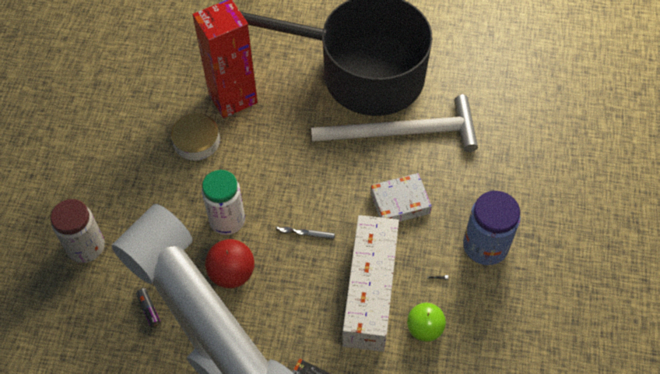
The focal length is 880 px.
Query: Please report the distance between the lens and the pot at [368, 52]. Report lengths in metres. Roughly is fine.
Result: 1.7
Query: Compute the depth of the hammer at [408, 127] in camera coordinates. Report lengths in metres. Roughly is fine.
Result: 1.6
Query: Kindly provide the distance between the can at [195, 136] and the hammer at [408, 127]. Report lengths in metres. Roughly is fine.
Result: 0.4
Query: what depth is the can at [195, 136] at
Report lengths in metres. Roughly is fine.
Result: 1.6
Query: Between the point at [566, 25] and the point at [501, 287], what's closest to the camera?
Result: point at [501, 287]
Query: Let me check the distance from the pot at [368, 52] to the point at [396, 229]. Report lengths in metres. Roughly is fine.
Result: 0.4
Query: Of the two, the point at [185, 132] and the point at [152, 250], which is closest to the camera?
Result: point at [152, 250]
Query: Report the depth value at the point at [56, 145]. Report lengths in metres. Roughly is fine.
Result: 1.6
